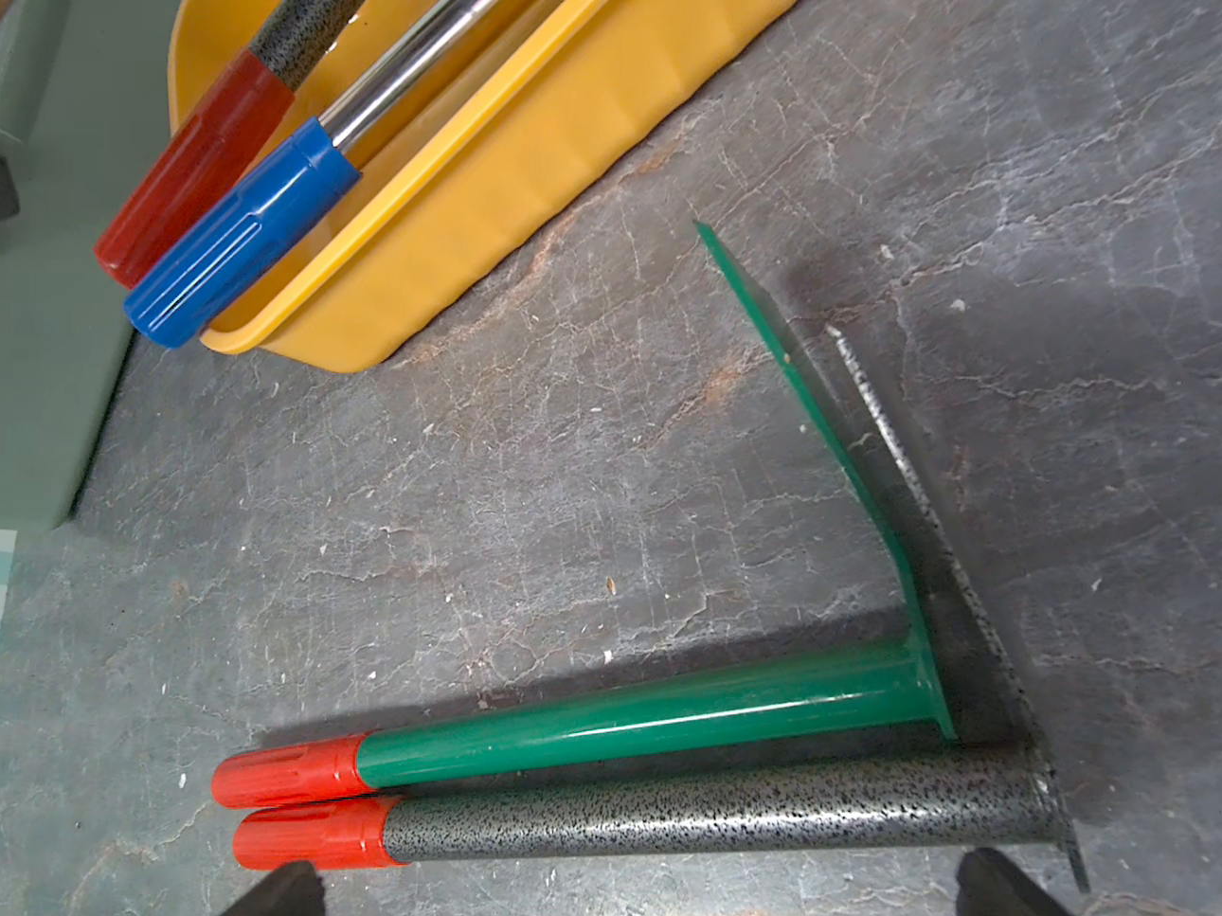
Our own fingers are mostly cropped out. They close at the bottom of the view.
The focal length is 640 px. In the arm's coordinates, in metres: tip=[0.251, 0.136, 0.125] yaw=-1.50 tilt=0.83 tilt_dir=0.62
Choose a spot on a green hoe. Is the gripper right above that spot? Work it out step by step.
Green hoe: at (624, 725)
Where the gripper would land: (802, 822)
Gap right in the image ≈ -0.060 m
Gap up in the image ≈ 0.022 m
Image right, in the arm's axes = (cos(yaw), sin(yaw)) = (cos(-1.50), sin(-1.50)) = (0.071, -0.997)
Image up, in the arm's axes = (-sin(yaw), cos(yaw)) = (0.997, 0.071)
Move = gap right × image right + gap up × image up = -0.060 × (0.071, -0.997) + 0.022 × (0.997, 0.071) = (0.018, 0.061) m
New position = tip + move = (0.251, 0.136) + (0.018, 0.061) = (0.269, 0.197) m
Distance to move = √(0.018² + 0.061²) = 0.064 m
Lined up (within 0.02 m)? 0.064 ≥ 0.02, so no
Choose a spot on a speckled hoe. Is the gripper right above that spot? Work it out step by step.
Speckled hoe: at (704, 813)
Where the gripper would land: (802, 822)
Gap right in the image ≈ -0.029 m
Gap up in the image ≈ 0.000 m
Image right, in the arm's axes = (cos(yaw), sin(yaw)) = (cos(-1.50), sin(-1.50)) = (0.071, -0.997)
Image up, in the arm's axes = (-sin(yaw), cos(yaw)) = (0.997, 0.071)
Move = gap right × image right + gap up × image up = -0.029 × (0.071, -0.997) + 0.000 × (0.997, 0.071) = (-0.002, 0.029) m
New position = tip + move = (0.251, 0.136) + (-0.002, 0.029) = (0.249, 0.165) m
Distance to move = √((-0.002)² + 0.029²) = 0.029 m
Lined up (within 0.02 m)? 0.029 ≥ 0.02, so no
